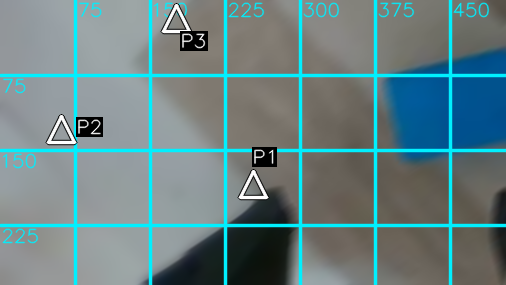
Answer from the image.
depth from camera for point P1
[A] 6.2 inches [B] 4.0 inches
[A]

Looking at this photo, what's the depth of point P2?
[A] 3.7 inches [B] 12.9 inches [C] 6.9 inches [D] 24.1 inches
[C]

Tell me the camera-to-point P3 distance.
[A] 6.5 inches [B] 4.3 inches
[A]

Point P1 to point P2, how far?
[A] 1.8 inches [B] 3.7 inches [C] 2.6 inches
[C]

